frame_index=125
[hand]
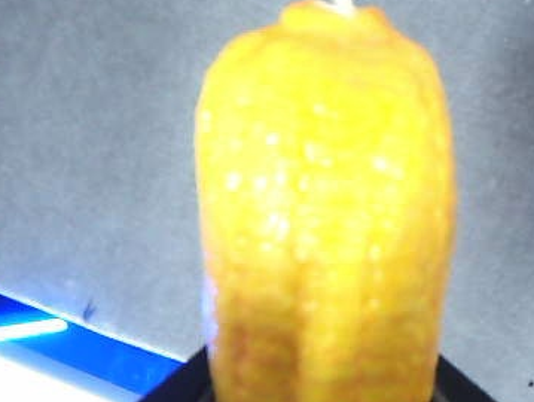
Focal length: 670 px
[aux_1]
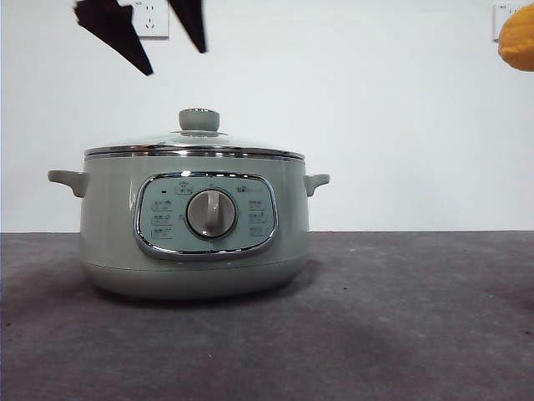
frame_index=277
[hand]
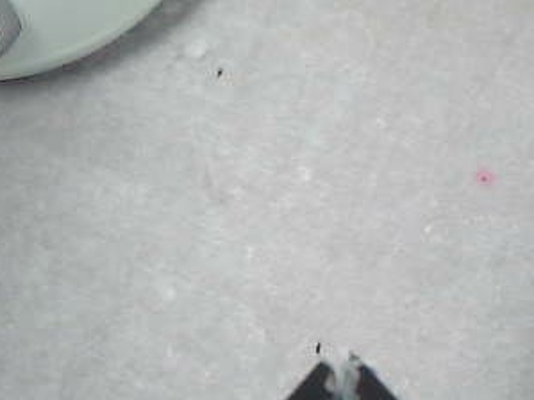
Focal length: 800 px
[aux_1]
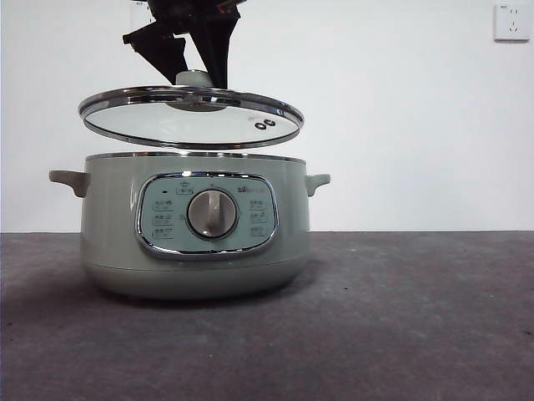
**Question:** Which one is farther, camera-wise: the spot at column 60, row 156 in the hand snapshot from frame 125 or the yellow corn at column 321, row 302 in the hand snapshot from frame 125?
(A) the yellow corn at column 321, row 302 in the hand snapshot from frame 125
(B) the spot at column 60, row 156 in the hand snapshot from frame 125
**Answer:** (B) the spot at column 60, row 156 in the hand snapshot from frame 125

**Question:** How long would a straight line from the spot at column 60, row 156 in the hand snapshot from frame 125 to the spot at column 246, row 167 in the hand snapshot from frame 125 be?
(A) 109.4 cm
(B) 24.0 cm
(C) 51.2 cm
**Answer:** (B) 24.0 cm

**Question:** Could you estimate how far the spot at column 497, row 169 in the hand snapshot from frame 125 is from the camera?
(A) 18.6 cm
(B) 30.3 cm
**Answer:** (B) 30.3 cm

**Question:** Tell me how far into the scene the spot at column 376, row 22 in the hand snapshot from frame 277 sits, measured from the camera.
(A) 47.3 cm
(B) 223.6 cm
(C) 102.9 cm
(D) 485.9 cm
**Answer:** (A) 47.3 cm

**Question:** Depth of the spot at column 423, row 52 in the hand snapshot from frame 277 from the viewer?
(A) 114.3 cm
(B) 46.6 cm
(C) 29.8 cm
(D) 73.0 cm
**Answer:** (B) 46.6 cm

